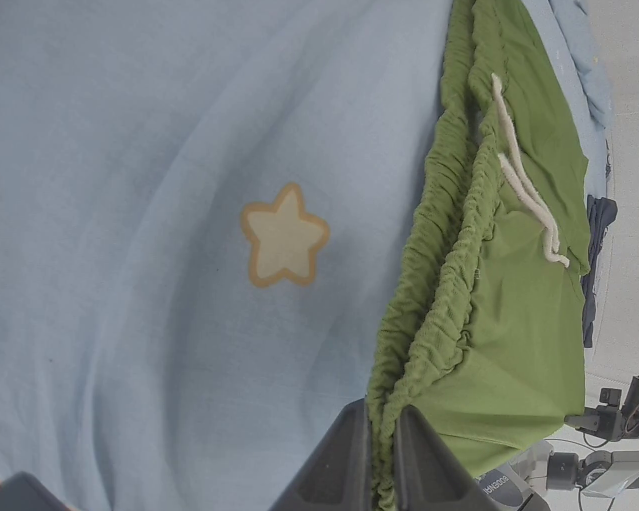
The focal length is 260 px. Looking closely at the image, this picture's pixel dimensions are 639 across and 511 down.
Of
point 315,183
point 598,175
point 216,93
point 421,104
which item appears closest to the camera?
point 216,93

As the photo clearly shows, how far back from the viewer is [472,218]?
0.101 metres

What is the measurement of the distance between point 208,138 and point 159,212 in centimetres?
2.8

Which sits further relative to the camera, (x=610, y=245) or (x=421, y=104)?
(x=610, y=245)

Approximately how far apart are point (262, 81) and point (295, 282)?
76mm

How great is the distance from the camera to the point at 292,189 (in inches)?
3.82

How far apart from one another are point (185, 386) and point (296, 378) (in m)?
0.043

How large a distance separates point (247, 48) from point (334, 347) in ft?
0.409

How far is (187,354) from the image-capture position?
0.083m

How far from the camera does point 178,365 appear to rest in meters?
0.081

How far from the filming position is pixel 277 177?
0.094 meters

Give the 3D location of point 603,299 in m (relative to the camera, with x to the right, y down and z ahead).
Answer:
(0.979, 0.147, 0.555)

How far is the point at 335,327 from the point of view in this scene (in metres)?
0.110

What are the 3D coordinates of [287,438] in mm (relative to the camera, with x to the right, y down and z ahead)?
(-18, 80, 100)

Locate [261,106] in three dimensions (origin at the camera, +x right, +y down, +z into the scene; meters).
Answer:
(-0.022, -0.053, 0.088)

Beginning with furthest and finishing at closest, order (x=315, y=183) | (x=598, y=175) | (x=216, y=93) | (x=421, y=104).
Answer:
1. (x=598, y=175)
2. (x=421, y=104)
3. (x=315, y=183)
4. (x=216, y=93)

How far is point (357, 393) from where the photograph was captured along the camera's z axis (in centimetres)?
11.9

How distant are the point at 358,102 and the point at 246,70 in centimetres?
4.9

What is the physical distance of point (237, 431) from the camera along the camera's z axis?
0.091 metres

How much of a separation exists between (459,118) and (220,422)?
0.596 ft

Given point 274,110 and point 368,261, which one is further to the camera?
point 368,261

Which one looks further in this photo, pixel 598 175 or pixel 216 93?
pixel 598 175

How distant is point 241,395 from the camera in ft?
0.300
